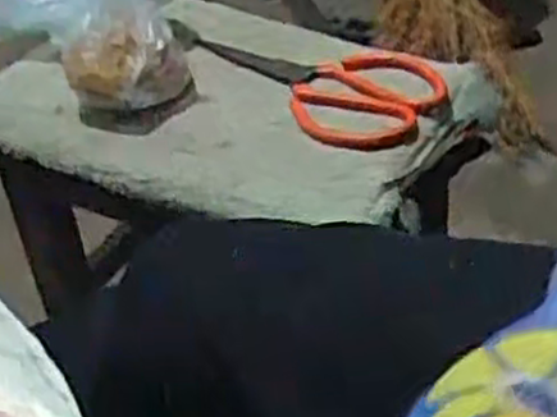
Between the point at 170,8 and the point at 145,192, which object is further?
the point at 170,8

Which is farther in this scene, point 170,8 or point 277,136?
point 170,8

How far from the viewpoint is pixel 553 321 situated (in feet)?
0.638

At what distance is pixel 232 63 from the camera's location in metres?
0.728

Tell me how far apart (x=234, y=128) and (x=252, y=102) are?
0.028m

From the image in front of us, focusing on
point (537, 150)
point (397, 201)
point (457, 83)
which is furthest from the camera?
point (537, 150)

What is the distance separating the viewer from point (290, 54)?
733mm

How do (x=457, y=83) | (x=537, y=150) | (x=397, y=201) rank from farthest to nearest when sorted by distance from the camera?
(x=537, y=150)
(x=457, y=83)
(x=397, y=201)

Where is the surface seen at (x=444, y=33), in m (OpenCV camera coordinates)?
(0.187, -0.197, 1.113)

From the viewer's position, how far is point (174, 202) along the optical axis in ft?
2.118

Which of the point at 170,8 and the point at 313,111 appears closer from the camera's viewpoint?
the point at 313,111

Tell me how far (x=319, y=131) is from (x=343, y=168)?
0.132 ft

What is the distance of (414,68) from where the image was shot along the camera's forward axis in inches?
27.68

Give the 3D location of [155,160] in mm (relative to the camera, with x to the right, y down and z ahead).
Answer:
(-79, -31, 656)

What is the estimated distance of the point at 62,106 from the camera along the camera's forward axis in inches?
27.69

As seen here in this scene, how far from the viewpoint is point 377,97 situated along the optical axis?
67.5cm

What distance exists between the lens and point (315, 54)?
2.392 feet

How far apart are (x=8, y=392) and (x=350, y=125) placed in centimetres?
29.2

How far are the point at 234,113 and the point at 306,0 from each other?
0.605 meters

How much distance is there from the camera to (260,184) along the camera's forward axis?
635 millimetres

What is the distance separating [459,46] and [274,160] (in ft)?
1.766

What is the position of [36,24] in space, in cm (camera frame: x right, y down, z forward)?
(-17.8, -13.6, 75.3)

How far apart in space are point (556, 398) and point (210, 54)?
585 mm
